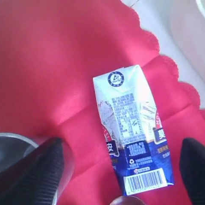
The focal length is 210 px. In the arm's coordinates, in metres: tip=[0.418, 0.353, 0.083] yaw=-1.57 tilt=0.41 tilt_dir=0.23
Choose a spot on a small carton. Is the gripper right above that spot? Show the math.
Small carton: at (132, 152)
Spot straight below the gripper: (127, 139)
Offset right in the picture ≈ 0.004 m
Offset up in the picture ≈ -0.010 m
Picture right, in the arm's axes = (cos(yaw), sin(yaw)) = (cos(-1.57), sin(-1.57)) = (0.001, -1.000)
Picture up, in the arm's axes = (-sin(yaw), cos(yaw)) = (1.000, 0.001)
Move = offset right × picture right + offset up × picture up = 0.004 × (0.001, -1.000) + (-0.010) × (1.000, 0.001) = (-0.010, -0.004) m
Target = tip + move = (0.418, 0.353) + (-0.010, -0.004) = (0.408, 0.349) m
Length of the move = √((-0.010)² + (-0.004)²) = 0.011 m
Lined up (within 0.02 m)? 0.011 < 0.02, so yes
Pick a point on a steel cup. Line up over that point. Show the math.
Steel cup: at (4, 147)
Spot straight below the gripper: (127, 139)
Offset right in the picture ≈ -0.115 m
Offset up in the picture ≈ -0.015 m
Picture right, in the arm's axes = (cos(yaw), sin(yaw)) = (cos(-1.57), sin(-1.57)) = (0.001, -1.000)
Picture up, in the arm's axes = (-sin(yaw), cos(yaw)) = (1.000, 0.001)
Move = offset right × picture right + offset up × picture up = -0.115 × (0.001, -1.000) + (-0.015) × (1.000, 0.001) = (-0.015, 0.115) m
Target = tip + move = (0.418, 0.353) + (-0.015, 0.115) = (0.403, 0.468) m
Length of the move = √((-0.015)² + 0.115²) = 0.116 m
Lined up before moving (within 0.02 m)? 0.116 ≥ 0.02, so no
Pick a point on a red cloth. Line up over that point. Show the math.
Red cloth: at (36, 69)
Spot straight below the gripper: (127, 139)
Offset right in the picture ≈ -0.101 m
Offset up in the picture ≈ 0.063 m
Picture right, in the arm's axes = (cos(yaw), sin(yaw)) = (cos(-1.57), sin(-1.57)) = (0.001, -1.000)
Picture up, in the arm's axes = (-sin(yaw), cos(yaw)) = (1.000, 0.001)
Move = offset right × picture right + offset up × picture up = -0.101 × (0.001, -1.000) + 0.063 × (1.000, 0.001) = (0.063, 0.101) m
Target = tip + move = (0.418, 0.353) + (0.063, 0.101) = (0.481, 0.454) m
Length of the move = √(0.063² + 0.101²) = 0.119 m
Lined up before moving (within 0.02 m)? 0.119 ≥ 0.02, so no
